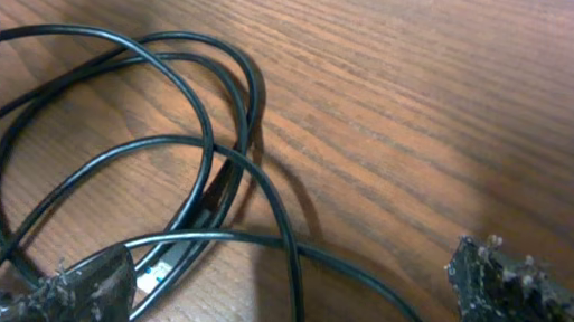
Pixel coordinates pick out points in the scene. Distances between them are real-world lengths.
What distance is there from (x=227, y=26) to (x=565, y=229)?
18.8cm

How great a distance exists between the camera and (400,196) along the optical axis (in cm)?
15.1

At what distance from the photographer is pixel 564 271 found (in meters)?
0.13

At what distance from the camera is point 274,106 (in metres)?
0.18

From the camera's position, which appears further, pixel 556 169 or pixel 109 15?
pixel 109 15

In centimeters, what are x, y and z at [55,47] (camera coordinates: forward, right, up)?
(22.5, -14.7, 7.2)

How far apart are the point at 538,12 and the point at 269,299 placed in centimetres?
18.9

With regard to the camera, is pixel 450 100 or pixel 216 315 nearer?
pixel 216 315

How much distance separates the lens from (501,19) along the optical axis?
0.18 metres

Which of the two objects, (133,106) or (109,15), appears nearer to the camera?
(133,106)

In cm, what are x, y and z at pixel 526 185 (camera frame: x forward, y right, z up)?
(14.5, 9.6, -1.0)

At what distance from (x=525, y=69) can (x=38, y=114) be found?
10.02 inches

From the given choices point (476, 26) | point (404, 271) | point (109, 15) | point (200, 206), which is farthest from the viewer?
point (109, 15)

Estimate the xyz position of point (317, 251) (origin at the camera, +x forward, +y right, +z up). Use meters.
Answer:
(0.143, 0.012, -0.035)

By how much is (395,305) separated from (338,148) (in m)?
0.07

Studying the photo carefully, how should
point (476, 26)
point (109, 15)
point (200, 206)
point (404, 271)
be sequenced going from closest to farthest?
point (404, 271)
point (200, 206)
point (476, 26)
point (109, 15)

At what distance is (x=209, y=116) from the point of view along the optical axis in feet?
0.60

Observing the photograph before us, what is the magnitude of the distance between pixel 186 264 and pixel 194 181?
0.04m

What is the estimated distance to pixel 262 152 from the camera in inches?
6.67

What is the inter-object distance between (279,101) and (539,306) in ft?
0.45

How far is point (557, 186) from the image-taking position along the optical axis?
5.62 inches

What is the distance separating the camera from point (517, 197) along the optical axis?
0.14 m

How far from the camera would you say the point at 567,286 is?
0.13 meters
